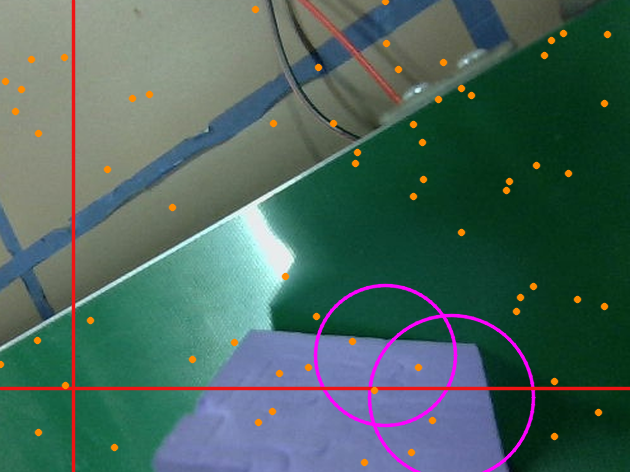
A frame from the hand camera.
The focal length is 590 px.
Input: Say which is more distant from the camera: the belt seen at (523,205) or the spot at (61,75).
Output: spot at (61,75)
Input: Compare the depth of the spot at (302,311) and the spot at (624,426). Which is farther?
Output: spot at (302,311)
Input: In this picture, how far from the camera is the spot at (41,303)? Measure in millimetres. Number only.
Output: 290
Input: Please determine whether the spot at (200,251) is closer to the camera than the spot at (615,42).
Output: No
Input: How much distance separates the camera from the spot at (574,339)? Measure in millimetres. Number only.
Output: 130
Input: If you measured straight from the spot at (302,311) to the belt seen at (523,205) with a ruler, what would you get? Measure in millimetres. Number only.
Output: 60
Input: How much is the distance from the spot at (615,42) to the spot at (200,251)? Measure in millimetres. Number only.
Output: 108
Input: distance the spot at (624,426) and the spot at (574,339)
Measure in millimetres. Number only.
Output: 22
